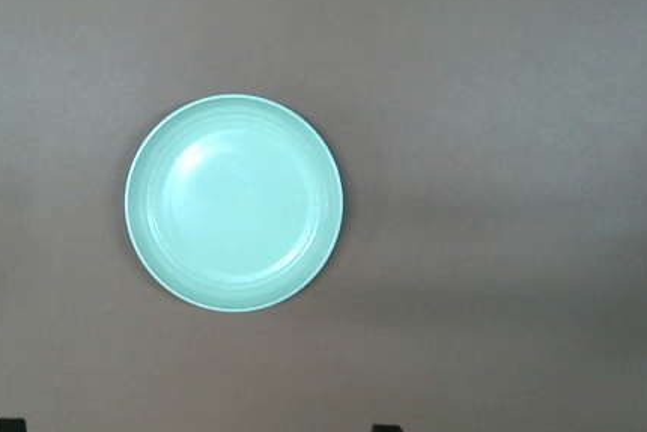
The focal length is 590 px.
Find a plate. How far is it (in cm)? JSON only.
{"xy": [233, 191], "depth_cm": 55.0}
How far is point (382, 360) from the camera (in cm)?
58.0
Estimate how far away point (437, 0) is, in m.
0.529
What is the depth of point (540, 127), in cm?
54.6
